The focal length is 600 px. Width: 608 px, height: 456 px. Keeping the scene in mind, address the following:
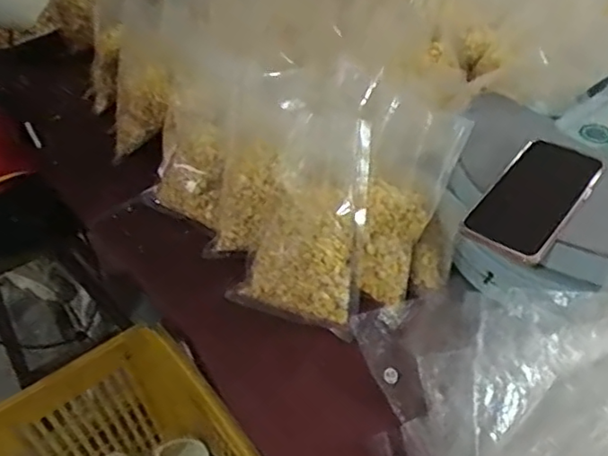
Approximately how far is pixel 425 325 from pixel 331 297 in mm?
100

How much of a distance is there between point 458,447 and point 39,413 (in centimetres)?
66.7

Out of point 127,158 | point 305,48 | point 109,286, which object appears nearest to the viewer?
point 305,48

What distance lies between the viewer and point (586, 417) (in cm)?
48.8

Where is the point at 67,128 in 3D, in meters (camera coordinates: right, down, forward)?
(-0.380, -0.160, 0.976)

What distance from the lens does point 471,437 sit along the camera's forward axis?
0.496 meters

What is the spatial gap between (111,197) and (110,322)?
1.569 ft

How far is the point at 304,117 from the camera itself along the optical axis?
647 mm

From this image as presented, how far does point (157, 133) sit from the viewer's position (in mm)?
826

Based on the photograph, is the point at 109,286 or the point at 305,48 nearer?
the point at 305,48

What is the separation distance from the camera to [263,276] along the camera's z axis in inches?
25.29

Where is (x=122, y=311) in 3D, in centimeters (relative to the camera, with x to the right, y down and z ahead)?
(-39.4, 18.2, 131.6)

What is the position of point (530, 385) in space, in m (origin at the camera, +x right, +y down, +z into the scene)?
(0.195, 0.136, 0.516)

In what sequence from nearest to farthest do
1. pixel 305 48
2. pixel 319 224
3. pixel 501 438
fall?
pixel 501 438 → pixel 319 224 → pixel 305 48

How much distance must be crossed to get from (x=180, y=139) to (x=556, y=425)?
21.22 inches

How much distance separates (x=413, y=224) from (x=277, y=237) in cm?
14.3

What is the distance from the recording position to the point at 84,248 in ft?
3.698

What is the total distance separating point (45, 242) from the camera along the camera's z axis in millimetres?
963

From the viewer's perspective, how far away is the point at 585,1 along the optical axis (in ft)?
2.607

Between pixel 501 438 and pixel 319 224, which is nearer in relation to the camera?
pixel 501 438

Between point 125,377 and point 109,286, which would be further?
point 109,286

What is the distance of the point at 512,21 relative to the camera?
80.9cm

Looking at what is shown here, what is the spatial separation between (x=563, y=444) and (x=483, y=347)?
96mm
